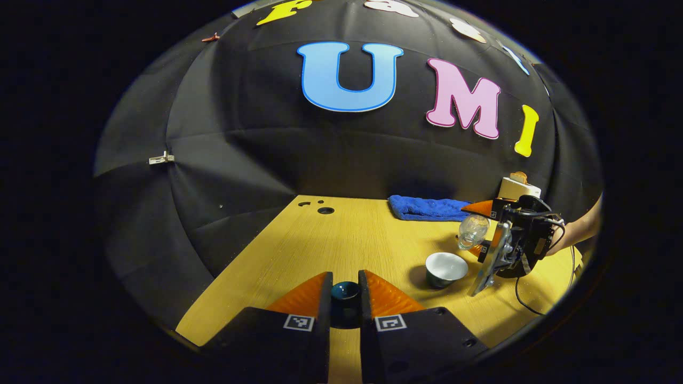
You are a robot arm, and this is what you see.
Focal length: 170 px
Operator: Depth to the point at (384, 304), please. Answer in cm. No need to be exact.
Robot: The depth is 8 cm.
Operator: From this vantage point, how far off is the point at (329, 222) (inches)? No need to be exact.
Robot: Approximately 19 in.
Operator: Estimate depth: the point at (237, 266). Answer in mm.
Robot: It's roughly 265 mm from the lens.
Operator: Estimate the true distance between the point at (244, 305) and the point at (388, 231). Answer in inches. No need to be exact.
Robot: It's about 15 in.
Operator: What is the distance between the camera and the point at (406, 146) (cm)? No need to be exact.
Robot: Its depth is about 52 cm.
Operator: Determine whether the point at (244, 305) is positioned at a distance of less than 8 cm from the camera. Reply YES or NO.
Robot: NO
